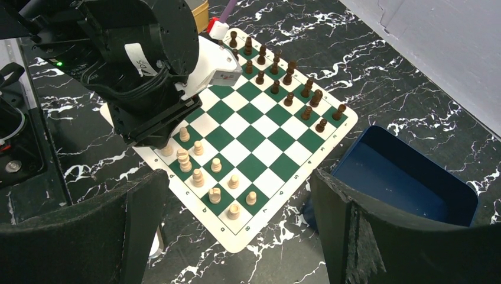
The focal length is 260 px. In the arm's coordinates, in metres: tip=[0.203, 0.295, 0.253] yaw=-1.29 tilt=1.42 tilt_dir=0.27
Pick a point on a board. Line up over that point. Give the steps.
Board: pixel (270, 148)
Spot straight below the gripper: (231, 246)
Error right in the picture ≈ 0.061 m
Error up in the picture ≈ 0.153 m
Picture right, in the arm's axes = (cos(yaw), sin(yaw)) = (cos(-1.29), sin(-1.29)) = (0.277, -0.961)
Picture up, in the arm's axes = (-sin(yaw), cos(yaw)) = (0.961, 0.277)
Move = error right × picture right + error up × picture up = 0.061 × (0.277, -0.961) + 0.153 × (0.961, 0.277) = (0.164, -0.016) m
Target = tip + move = (0.203, 0.295) + (0.164, -0.016) = (0.367, 0.279) m
Length of the move = √(0.164² + (-0.016)²) = 0.165 m
Already lined up (within 0.02 m)? 0.165 ≥ 0.02, so no
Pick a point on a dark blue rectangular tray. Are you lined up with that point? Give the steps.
Dark blue rectangular tray: pixel (387, 171)
Spot straight below the gripper: (231, 246)
Error right in the picture ≈ 0.259 m
Error up in the picture ≈ 0.118 m
Picture right, in the arm's axes = (cos(yaw), sin(yaw)) = (cos(-1.29), sin(-1.29)) = (0.277, -0.961)
Picture up, in the arm's axes = (-sin(yaw), cos(yaw)) = (0.961, 0.277)
Move = error right × picture right + error up × picture up = 0.259 × (0.277, -0.961) + 0.118 × (0.961, 0.277) = (0.185, -0.216) m
Target = tip + move = (0.203, 0.295) + (0.185, -0.216) = (0.388, 0.079) m
Length of the move = √(0.185² + (-0.216)²) = 0.284 m
Lined up (within 0.02 m)? 0.284 ≥ 0.02, so no
